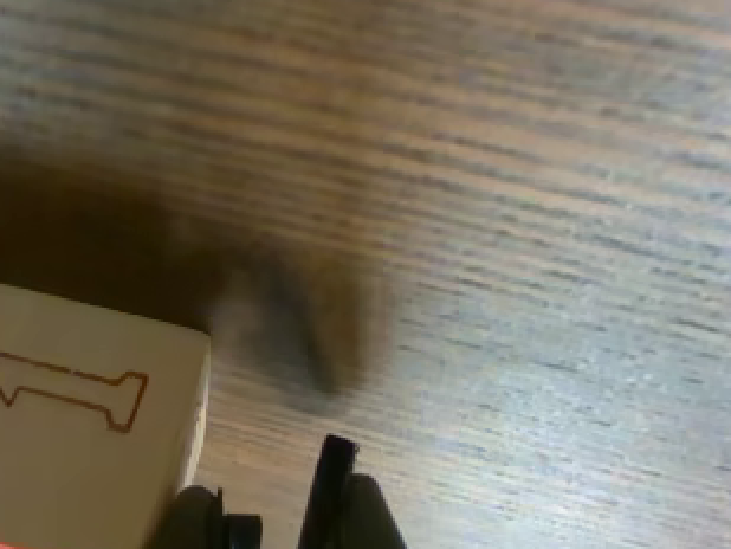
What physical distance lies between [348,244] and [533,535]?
2.52 inches

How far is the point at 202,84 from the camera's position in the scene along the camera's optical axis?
0.065m

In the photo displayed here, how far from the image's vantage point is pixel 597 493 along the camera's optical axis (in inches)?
4.21

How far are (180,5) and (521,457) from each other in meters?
0.071

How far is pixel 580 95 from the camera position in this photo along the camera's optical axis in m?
0.062

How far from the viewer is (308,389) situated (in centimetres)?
9.9

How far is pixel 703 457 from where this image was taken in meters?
0.097

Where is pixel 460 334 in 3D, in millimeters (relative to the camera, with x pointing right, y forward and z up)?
(10, 86, -6)

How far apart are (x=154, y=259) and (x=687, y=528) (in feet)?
0.258

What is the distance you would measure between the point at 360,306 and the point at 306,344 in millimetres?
10

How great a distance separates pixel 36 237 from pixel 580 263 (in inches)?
2.26

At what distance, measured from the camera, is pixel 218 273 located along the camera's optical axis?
84 millimetres

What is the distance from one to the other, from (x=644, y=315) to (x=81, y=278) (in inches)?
2.38

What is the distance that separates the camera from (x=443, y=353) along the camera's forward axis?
0.292ft

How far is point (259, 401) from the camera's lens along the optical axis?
0.336 feet

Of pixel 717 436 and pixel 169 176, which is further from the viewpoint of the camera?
pixel 717 436

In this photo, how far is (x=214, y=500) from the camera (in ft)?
0.270

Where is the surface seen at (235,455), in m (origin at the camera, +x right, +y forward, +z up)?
(-0.020, 0.115, -0.027)

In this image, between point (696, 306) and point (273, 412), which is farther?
point (273, 412)

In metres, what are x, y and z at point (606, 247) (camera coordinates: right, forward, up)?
(0.021, 0.074, 0.003)

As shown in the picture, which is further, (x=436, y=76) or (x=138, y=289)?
(x=138, y=289)
